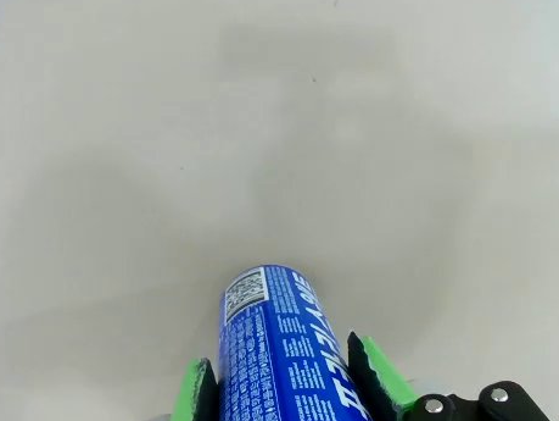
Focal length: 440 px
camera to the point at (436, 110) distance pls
The camera is 21.5 cm from the point at (436, 110).

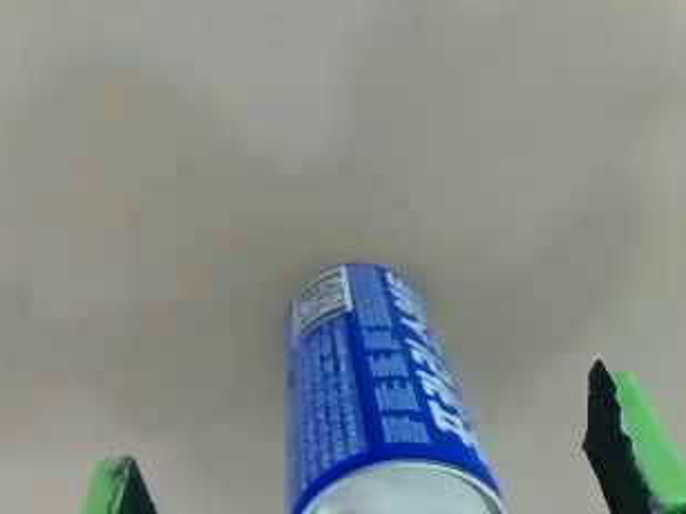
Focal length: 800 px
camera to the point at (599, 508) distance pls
The camera is 34.1 cm from the point at (599, 508).

